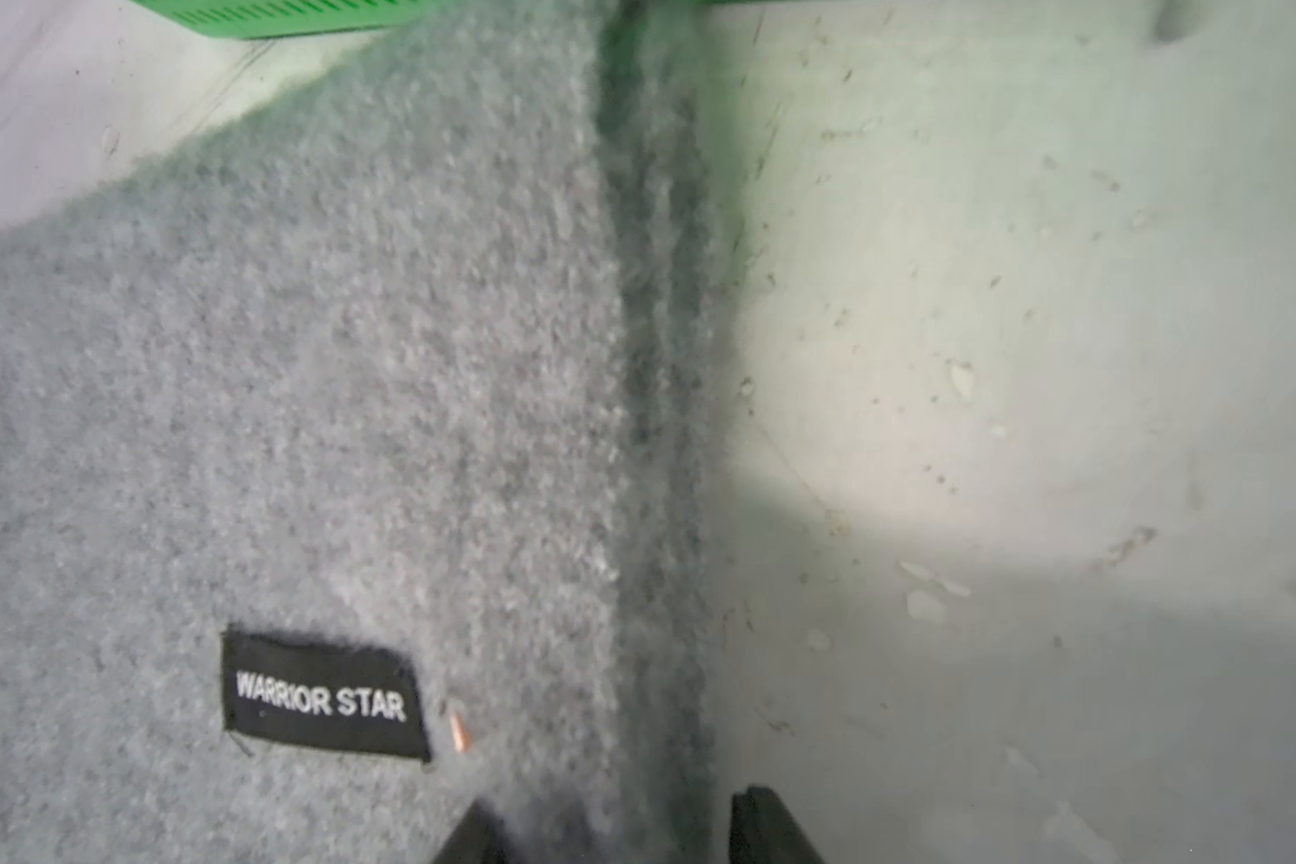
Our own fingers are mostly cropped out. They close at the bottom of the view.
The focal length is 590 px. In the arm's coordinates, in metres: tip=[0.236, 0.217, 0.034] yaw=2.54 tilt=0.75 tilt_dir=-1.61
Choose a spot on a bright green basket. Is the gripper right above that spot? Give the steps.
Bright green basket: at (215, 14)
Going straight down, the gripper lands at: (623, 828)
Gap right in the image ~ -0.140 m
Gap up in the image ~ 0.201 m
Image right, in the arm's axes = (cos(yaw), sin(yaw)) = (cos(2.54), sin(2.54)) = (-0.824, 0.566)
Image up, in the arm's axes = (-sin(yaw), cos(yaw)) = (-0.566, -0.824)
Move = gap right * image right + gap up * image up = -0.140 * (-0.824, 0.566) + 0.201 * (-0.566, -0.824) = (0.002, -0.245) m
Goal = tip + move = (0.236, 0.217) + (0.002, -0.245) = (0.238, -0.028) m
Length of the move = sqrt(0.002**2 + (-0.245)**2) = 0.245 m
Lined up (within 0.02 m)? 0.245 >= 0.02, so no
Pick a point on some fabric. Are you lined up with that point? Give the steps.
Fabric: at (313, 390)
Going straight down, the gripper lands at: (623, 828)
Gap right in the image ~ -0.048 m
Gap up in the image ~ 0.068 m
Image right, in the arm's axes = (cos(yaw), sin(yaw)) = (cos(2.54), sin(2.54)) = (-0.824, 0.566)
Image up, in the arm's axes = (-sin(yaw), cos(yaw)) = (-0.566, -0.824)
Move = gap right * image right + gap up * image up = -0.048 * (-0.824, 0.566) + 0.068 * (-0.566, -0.824) = (0.001, -0.083) m
Goal = tip + move = (0.236, 0.217) + (0.001, -0.083) = (0.237, 0.134) m
Length of the move = sqrt(0.001**2 + (-0.083)**2) = 0.083 m
Lined up (within 0.02 m)? 0.083 >= 0.02, so no
